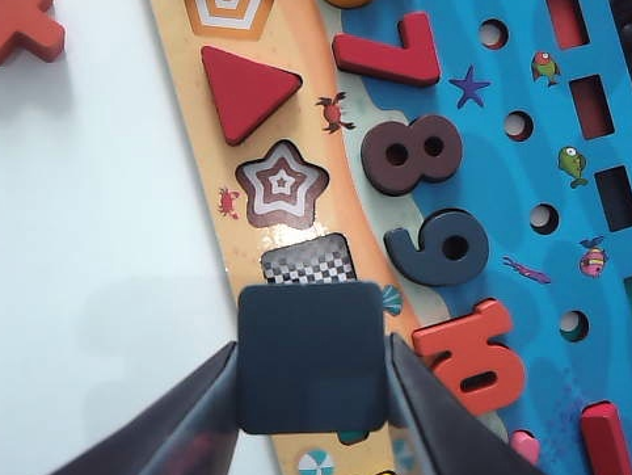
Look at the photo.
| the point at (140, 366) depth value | 20.4cm |
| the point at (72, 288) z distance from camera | 20.0cm |
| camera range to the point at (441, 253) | 20.8cm |
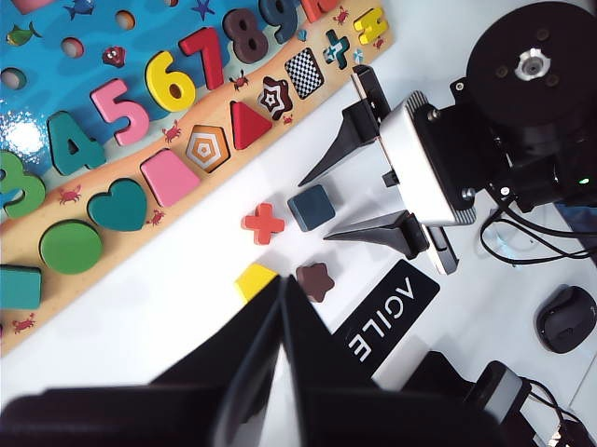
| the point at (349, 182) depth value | 37.2cm |
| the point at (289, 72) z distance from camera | 33.5cm |
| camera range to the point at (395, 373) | 40.4cm |
